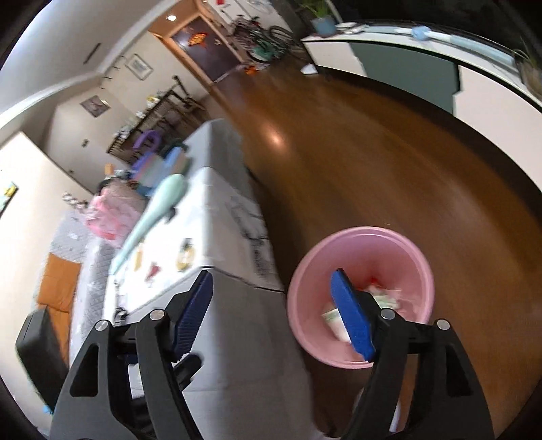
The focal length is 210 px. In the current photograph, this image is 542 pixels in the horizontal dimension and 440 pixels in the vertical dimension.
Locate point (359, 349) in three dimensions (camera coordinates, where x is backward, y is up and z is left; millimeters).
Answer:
(-70, -54, -37)

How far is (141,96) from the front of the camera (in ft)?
10.823

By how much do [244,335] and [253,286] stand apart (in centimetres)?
13.4

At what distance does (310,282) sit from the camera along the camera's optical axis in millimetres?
391

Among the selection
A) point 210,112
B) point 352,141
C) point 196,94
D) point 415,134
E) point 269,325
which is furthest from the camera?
point 196,94

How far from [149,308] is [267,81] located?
8.571ft

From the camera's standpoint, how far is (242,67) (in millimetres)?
4007

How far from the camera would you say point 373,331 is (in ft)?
0.223

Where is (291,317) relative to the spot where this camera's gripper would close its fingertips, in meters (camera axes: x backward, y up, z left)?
(-0.208, -0.131, -0.035)

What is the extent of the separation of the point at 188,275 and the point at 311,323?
24.7 centimetres

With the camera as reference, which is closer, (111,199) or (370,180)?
(111,199)

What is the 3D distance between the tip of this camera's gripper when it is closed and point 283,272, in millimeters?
619

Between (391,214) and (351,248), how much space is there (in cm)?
33.6

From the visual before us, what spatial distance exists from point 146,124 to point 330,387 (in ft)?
16.522

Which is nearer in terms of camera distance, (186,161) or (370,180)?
(186,161)

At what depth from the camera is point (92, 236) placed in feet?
4.634

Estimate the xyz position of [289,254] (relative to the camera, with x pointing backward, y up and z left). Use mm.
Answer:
(-758, -116, -67)

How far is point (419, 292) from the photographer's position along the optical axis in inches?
10.60

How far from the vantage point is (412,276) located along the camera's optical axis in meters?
0.307

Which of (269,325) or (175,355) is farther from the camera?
(269,325)

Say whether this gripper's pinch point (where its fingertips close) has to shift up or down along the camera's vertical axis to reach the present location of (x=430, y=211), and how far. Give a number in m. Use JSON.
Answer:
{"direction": "up", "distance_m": 0.072}

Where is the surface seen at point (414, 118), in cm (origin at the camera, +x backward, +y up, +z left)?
(-71.9, 49.2, -67.5)

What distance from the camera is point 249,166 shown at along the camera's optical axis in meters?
1.236

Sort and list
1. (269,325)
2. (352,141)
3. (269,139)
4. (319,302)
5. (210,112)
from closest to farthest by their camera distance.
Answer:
(269,325)
(319,302)
(352,141)
(269,139)
(210,112)

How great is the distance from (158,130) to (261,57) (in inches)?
108.26

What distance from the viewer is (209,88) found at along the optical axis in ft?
13.765

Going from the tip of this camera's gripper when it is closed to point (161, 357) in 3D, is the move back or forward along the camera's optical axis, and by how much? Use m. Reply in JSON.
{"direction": "back", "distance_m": 0.076}
